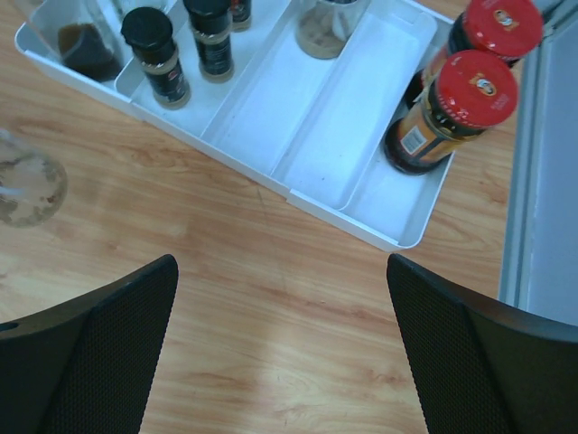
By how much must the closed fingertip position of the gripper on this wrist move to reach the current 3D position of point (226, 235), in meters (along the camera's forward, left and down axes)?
(0.216, 0.060, 0.001)

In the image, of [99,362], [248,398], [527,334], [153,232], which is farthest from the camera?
[153,232]

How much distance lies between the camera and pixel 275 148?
385 mm

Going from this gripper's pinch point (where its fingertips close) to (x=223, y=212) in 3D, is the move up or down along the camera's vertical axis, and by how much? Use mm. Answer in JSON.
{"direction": "up", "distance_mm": 24}

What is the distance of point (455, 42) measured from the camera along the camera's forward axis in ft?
0.998

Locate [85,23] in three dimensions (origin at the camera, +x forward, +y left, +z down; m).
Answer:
(0.308, 0.178, -0.171)

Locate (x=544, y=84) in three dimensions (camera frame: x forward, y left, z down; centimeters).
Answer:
(48.9, -36.7, -18.5)

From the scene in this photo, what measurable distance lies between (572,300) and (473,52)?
0.969 ft

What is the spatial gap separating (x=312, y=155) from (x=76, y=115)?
261 millimetres

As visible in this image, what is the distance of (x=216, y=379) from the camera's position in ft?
1.103

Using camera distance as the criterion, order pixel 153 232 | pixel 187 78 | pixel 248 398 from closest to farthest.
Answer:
1. pixel 248 398
2. pixel 153 232
3. pixel 187 78

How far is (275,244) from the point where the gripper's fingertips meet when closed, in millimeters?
220

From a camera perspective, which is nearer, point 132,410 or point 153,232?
point 132,410

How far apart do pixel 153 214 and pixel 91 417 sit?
0.298m

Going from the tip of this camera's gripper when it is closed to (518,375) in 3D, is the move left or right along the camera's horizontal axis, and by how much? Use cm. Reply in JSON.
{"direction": "right", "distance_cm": 4.5}

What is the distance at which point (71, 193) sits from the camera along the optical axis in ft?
1.177

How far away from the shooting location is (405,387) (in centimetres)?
35.1

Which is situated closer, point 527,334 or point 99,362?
point 527,334

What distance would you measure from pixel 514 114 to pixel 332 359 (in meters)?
0.371

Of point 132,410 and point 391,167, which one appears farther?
point 391,167

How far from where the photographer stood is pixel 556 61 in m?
0.483

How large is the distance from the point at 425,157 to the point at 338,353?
213 millimetres

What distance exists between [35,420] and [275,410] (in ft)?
1.011

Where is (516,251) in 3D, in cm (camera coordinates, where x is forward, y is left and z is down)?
(44.4, -29.6, 4.7)

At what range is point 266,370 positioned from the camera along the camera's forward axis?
1.123 ft

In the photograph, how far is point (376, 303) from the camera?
365 millimetres

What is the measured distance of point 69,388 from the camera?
7.5 cm
